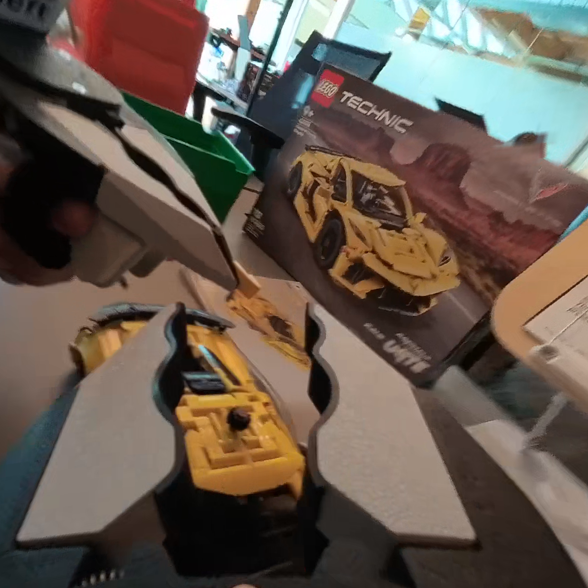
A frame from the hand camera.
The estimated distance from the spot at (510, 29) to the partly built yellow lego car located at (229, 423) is 5.248 metres.
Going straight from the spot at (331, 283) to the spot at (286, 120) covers 0.967 metres.
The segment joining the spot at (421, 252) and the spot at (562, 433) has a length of 2.530 metres.
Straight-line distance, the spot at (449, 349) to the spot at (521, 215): 0.152 metres.
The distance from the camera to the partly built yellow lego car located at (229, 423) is 0.188 metres.
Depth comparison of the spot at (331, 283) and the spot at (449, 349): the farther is the spot at (331, 283).
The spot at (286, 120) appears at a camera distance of 1.351 metres.
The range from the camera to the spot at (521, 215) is 0.427 metres.
